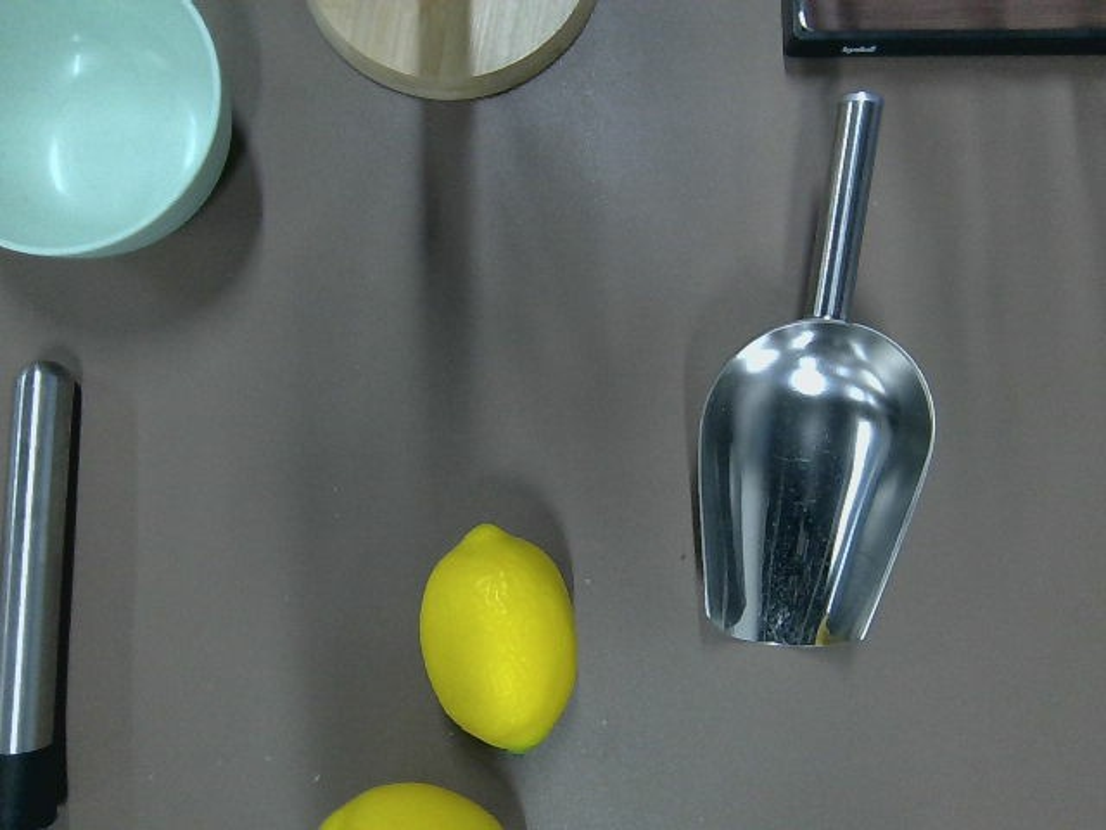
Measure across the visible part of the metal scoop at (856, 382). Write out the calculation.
Physical size: about 8.0 cm
Endpoints: (747, 346), (932, 408)
Size in the image = sqrt((932 - 747)^2 + (408 - 346)^2) = 195 px
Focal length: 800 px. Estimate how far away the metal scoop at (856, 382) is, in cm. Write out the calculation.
Distance = focal length * physical size / size in the image = 800 * 8.0 / 195 = 32.8 cm
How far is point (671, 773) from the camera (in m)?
0.363
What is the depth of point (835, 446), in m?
0.340
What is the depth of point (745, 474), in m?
0.346
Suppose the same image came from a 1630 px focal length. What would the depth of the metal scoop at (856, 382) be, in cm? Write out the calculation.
Distance = focal length * physical size / size in the image = 1630 * 8.0 / 195 = 66.9 cm
